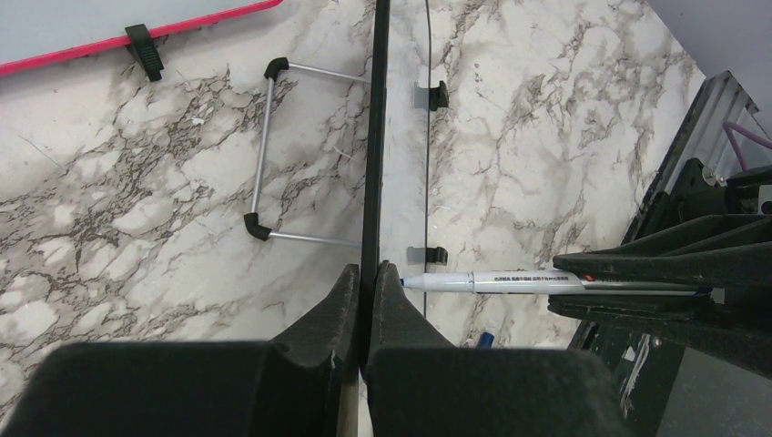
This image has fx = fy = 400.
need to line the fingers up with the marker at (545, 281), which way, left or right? right
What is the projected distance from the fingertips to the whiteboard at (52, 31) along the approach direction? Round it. 0.17 meters
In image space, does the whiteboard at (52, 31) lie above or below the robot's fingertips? above
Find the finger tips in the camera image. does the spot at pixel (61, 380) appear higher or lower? lower
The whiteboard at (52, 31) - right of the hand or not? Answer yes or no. no
